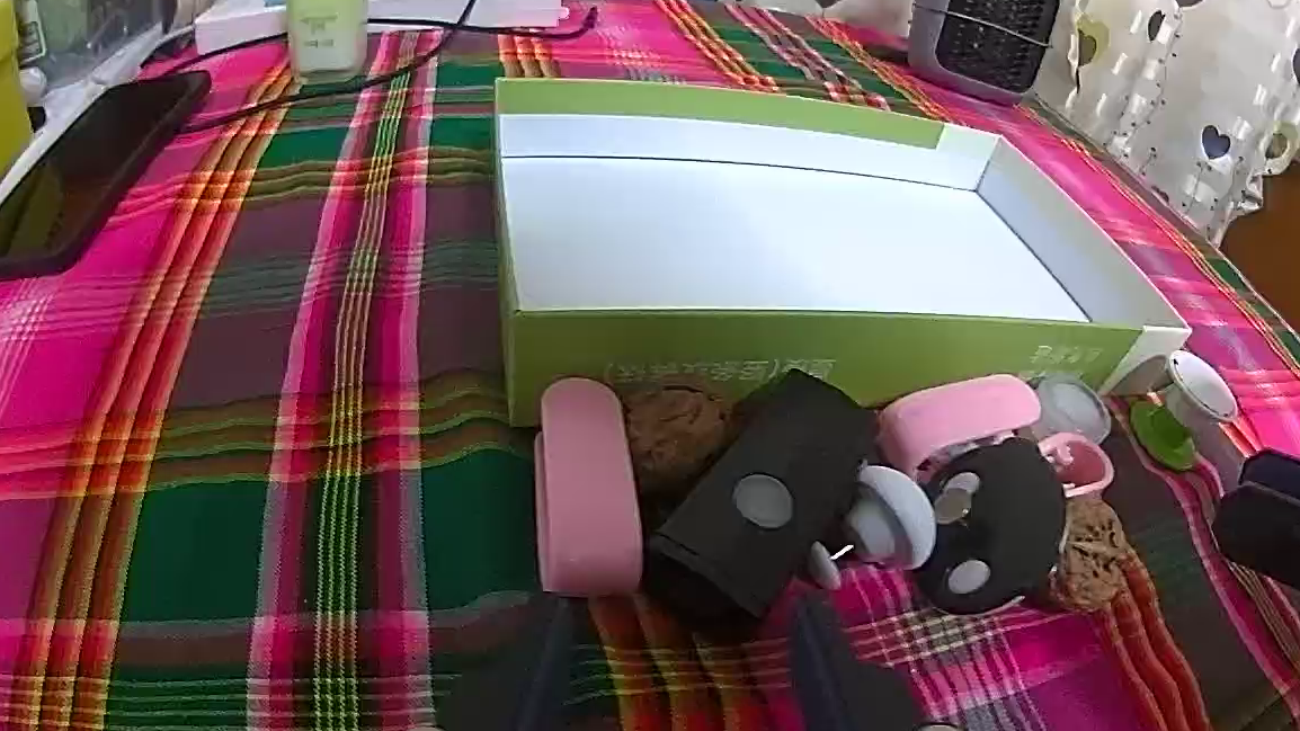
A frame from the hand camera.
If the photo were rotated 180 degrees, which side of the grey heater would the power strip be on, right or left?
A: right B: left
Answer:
A
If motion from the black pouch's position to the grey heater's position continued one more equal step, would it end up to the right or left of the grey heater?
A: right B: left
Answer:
A
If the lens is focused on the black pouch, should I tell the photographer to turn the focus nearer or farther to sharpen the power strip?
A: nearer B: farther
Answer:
B
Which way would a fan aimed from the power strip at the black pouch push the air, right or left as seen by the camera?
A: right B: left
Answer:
A
